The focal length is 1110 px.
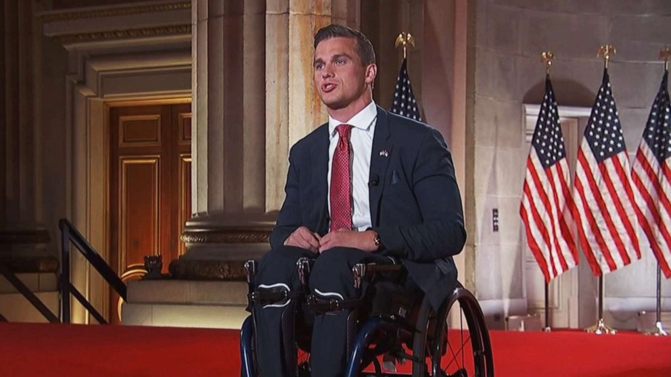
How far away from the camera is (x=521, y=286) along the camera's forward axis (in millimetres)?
11062

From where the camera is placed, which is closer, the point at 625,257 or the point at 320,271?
the point at 320,271

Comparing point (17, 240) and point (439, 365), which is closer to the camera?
point (439, 365)

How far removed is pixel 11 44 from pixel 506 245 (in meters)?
5.40

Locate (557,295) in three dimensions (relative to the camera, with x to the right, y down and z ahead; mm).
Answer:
(2298, 1109, 11484)

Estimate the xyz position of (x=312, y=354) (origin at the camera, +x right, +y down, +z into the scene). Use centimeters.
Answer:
(-6, 44, 295)

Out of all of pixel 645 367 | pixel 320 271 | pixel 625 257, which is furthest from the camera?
pixel 625 257

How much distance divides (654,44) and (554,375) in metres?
7.40

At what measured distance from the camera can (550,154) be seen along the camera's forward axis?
1016cm

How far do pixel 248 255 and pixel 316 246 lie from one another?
4.81 m

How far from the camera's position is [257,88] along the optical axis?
8125 millimetres

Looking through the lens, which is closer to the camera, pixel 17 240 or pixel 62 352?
pixel 62 352

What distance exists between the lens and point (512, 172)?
11062mm

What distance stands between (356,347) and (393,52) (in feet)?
26.0

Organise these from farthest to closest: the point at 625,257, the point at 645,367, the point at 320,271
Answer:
the point at 625,257, the point at 645,367, the point at 320,271

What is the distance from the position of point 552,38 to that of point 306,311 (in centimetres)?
875

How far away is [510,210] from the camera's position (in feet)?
36.1

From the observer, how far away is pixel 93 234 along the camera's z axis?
1162cm

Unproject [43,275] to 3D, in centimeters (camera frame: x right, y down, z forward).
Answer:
(-292, 87, 1110)

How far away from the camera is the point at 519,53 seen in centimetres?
1107

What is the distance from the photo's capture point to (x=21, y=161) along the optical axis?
11.4 m

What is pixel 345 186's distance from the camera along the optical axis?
3295 millimetres

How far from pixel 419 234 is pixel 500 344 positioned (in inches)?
134
